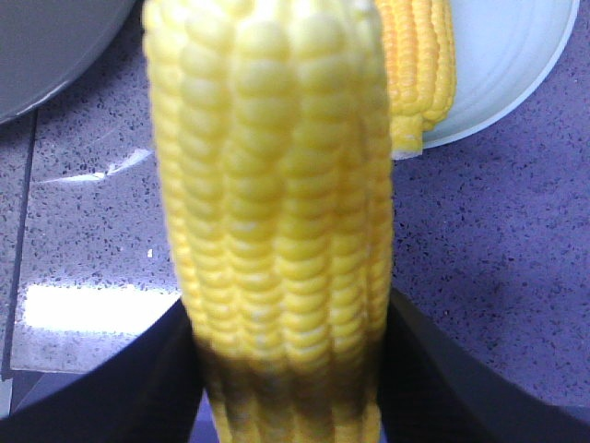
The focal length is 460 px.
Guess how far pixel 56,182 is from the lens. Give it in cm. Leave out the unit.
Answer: 25
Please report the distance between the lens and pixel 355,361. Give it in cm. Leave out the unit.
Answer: 9
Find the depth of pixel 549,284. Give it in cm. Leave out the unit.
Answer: 24
